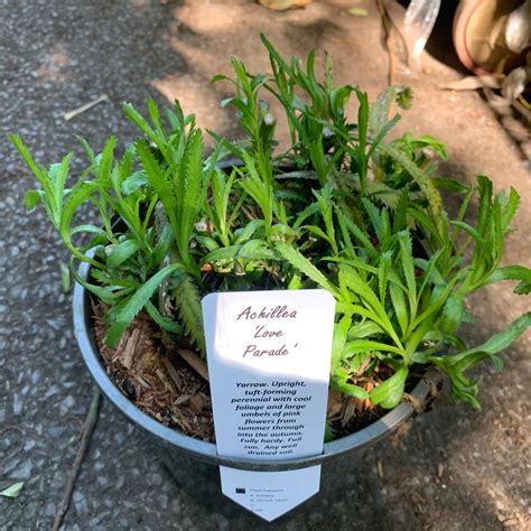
Q1. distance the serrated green leaf at (x=138, y=304) and the black plastic pot at (x=201, y=452)
Report lengths in centimeters.
A1. 7.7 centimetres

Q2. Is the breadth of the white plant label smaller than 7.7 centimetres?
A2. Yes

Q3. Determine the length of the white plant label. Report lengths in centimeters.
A3. 10.3 centimetres

Q4. How far from the camera would you say the black plastic pot is? Report lengths in centimeters.
A4. 46.2 centimetres

Q5. What is the depth value of the serrated green leaf at (x=138, y=304)? Report lengths in centimeters.
A5. 45.0 centimetres

Q6. I want to know how far the white plant label is from the camera. Report lengths in centimeters.
A6. 44.6 centimetres

